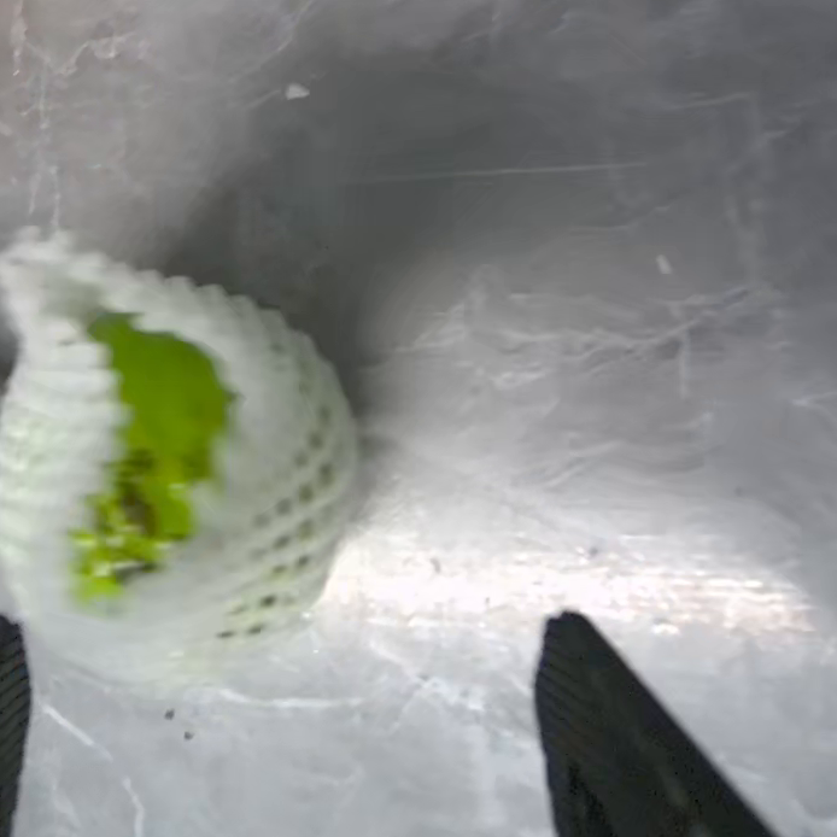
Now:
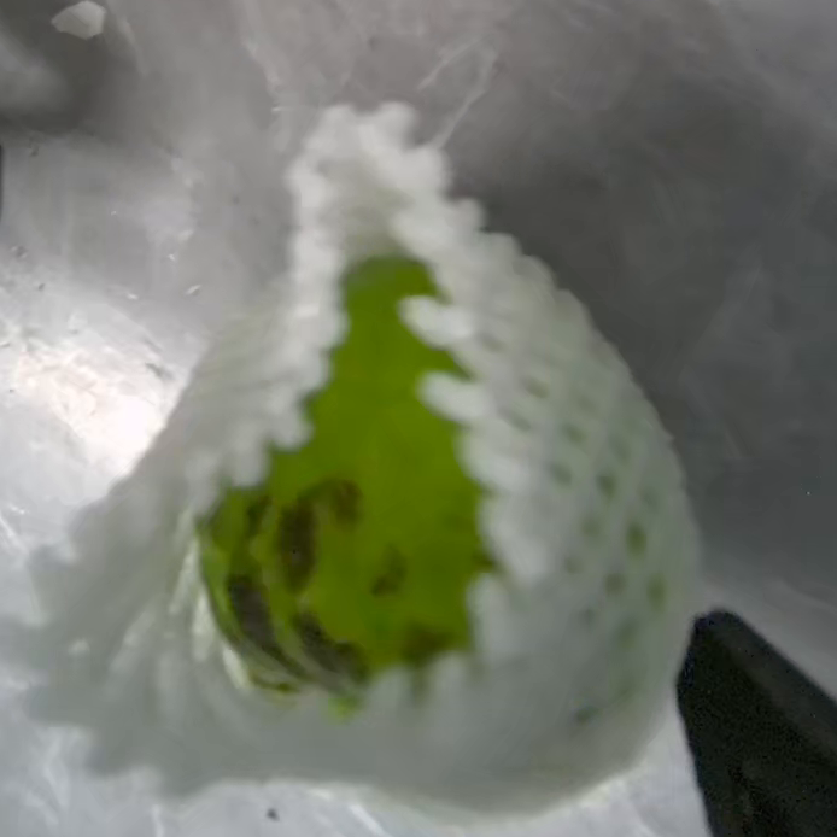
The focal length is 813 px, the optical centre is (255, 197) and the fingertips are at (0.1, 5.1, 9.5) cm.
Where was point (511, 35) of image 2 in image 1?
[57, 149]
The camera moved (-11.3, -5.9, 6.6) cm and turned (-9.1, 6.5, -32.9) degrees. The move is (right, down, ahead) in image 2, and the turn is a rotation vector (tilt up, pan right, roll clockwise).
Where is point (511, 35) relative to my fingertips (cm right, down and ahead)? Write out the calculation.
Same point in image 1: (57, 149)
Lens distortion: small
With the camera's turn undone = (57, 149) rotated by (9.1, -6.5, 32.9) degrees = (53, -114)
Shift in x = 53 - 511 = -458 px
Pixels from centre = 53 - 255 = -202 px
Depth = (focal length * move right - pixels from centre * move ahead) / shift = (813 * (-11.3) - (-202) * 6.6) / (-458) = (-9186.9 - (-1333.2)) / (-458) = -7853.7 / (-458) = 17.1 cm
Right of the camera ~ 5.4 cm
Down from the camera ~ -3.2 cm
From the fingertips = (right, down, depth) - fingertips = (5.4, -3.2, 17.1) - (0.1, 5.1, 9.5) = (5.3, -8.3, 7.6) cm
Between the fingers? no
